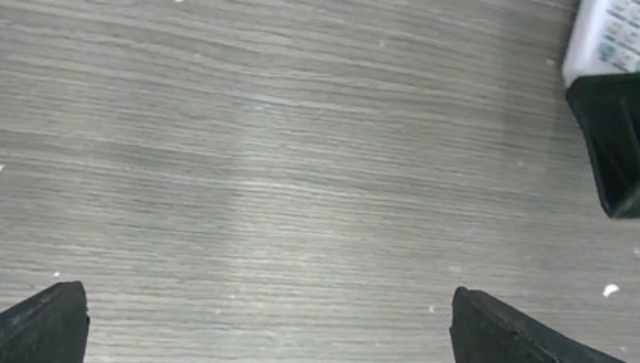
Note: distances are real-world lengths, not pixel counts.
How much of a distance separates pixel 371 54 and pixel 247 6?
0.197 ft

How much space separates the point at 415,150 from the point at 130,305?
147 mm

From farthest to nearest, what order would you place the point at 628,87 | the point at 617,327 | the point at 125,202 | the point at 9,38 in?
the point at 617,327
the point at 628,87
the point at 125,202
the point at 9,38

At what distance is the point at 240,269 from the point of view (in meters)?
0.280

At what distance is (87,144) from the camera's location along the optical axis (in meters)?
0.251

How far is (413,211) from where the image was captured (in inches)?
12.36

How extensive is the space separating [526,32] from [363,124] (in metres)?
0.100

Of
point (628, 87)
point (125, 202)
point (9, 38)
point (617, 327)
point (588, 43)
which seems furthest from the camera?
point (617, 327)

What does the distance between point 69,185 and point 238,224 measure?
71 mm

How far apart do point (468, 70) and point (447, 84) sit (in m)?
0.014

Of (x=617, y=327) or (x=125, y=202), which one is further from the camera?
(x=617, y=327)

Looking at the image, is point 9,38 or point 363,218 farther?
point 363,218

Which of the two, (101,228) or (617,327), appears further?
(617,327)

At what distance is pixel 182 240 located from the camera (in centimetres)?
26.9

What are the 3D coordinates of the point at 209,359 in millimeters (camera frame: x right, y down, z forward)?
(-48, 76, 278)

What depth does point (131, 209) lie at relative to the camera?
25.9 centimetres

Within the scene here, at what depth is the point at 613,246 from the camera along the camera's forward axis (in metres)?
0.369

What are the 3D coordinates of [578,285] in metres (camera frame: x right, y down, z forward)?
(0.139, 0.057, 0.361)

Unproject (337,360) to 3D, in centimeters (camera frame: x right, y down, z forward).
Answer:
(0.8, 8.3, 30.3)

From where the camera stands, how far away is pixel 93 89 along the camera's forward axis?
0.251 meters

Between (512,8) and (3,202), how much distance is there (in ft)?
0.811

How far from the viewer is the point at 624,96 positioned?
0.286 m

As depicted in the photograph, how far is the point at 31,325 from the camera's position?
111 mm
